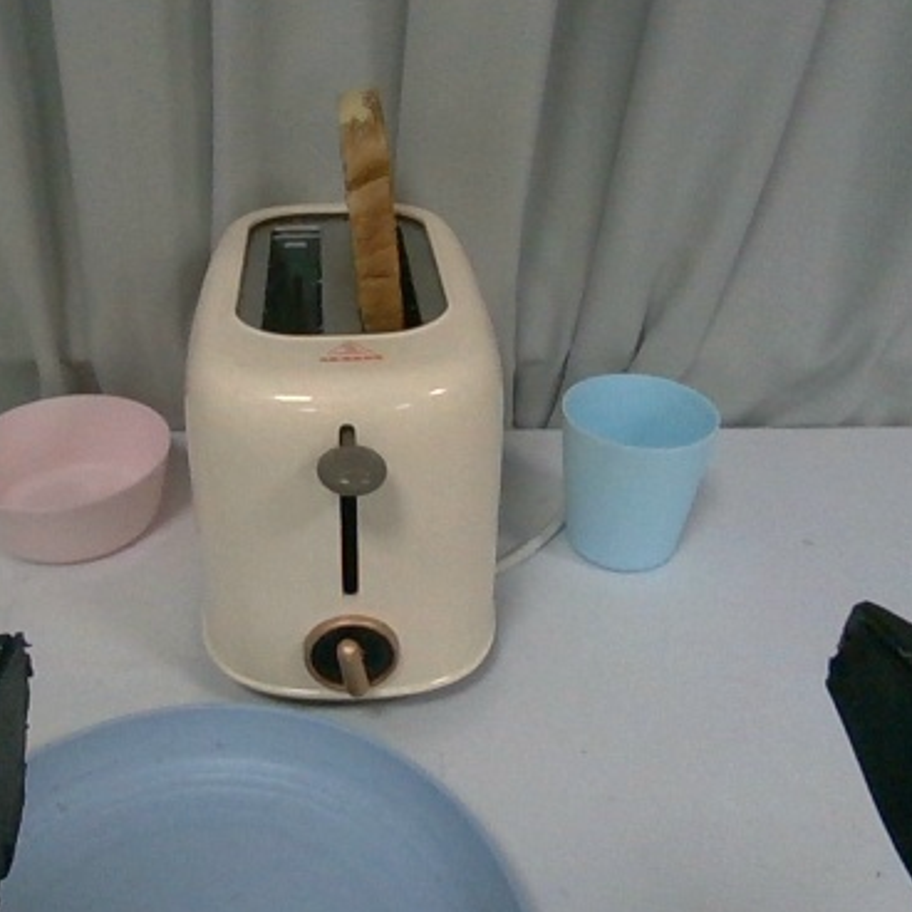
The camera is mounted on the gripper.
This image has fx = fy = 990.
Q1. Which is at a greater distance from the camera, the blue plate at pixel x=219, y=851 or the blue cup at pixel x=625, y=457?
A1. The blue cup

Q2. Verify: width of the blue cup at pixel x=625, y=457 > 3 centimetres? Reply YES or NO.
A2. YES

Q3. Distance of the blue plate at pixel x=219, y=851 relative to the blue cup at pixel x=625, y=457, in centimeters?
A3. 25.1 centimetres

